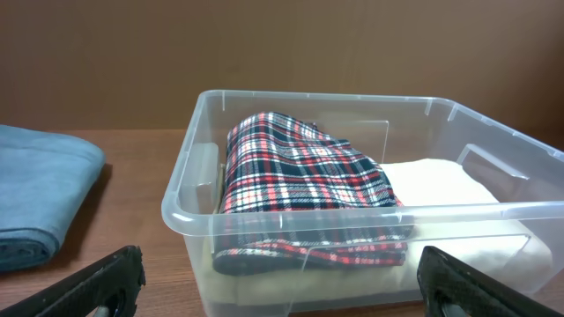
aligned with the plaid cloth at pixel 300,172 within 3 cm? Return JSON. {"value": false}
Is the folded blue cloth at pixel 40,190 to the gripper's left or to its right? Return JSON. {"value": "left"}
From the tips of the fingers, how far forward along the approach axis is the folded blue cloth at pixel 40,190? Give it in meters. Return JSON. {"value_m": 0.198}
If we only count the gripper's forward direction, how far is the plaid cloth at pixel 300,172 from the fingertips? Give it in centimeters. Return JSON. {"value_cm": 17.9}
